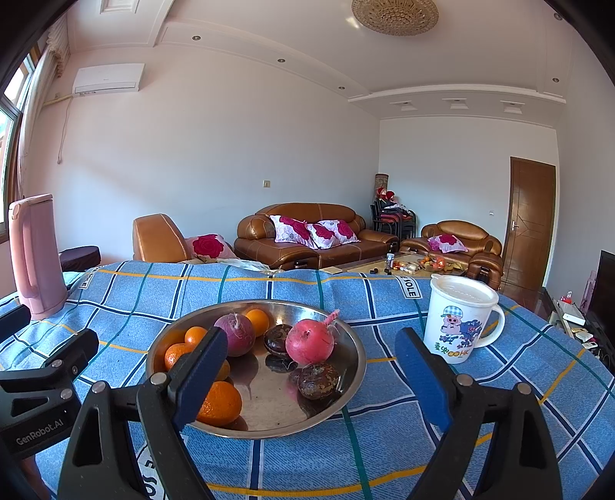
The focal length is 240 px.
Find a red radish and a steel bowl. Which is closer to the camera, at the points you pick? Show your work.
Red radish: at (310, 342), depth ≈ 22.6 cm
Steel bowl: at (274, 410), depth ≈ 19.0 cm
Depths: 19.0 < 22.6
Closer: steel bowl
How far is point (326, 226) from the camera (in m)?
2.965
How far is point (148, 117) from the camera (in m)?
1.643
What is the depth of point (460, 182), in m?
3.260
